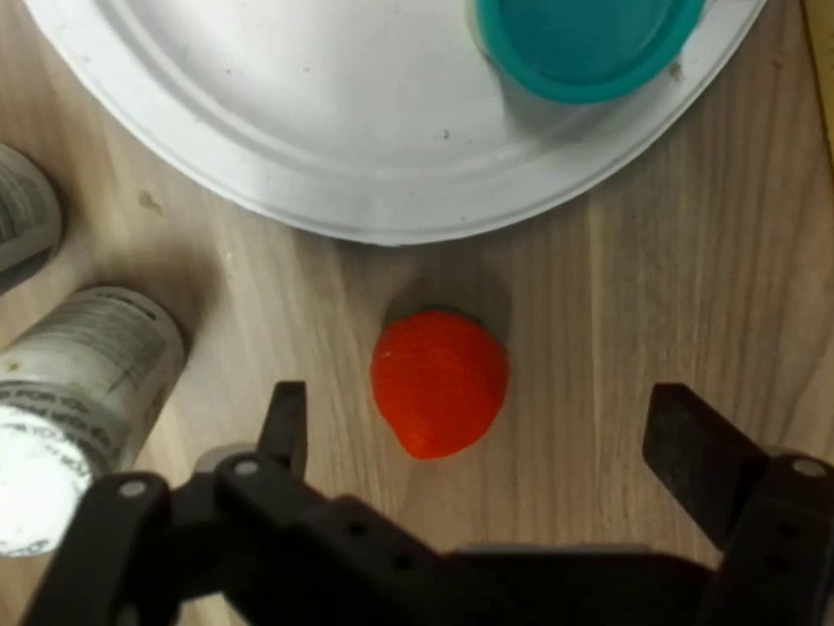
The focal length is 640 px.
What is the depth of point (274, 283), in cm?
21.6
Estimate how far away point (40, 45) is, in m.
0.189
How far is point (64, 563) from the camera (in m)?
0.090
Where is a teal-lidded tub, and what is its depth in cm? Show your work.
Location: (585, 43)
Opposite edges: (486, 52), (679, 52)
Size in pixels = 679 - 486 = 193 px
Real size ≈ 4.3 cm
Depth = focal length * real size / size in pixels = 640 * 4.3 / 193 = 14.3 cm
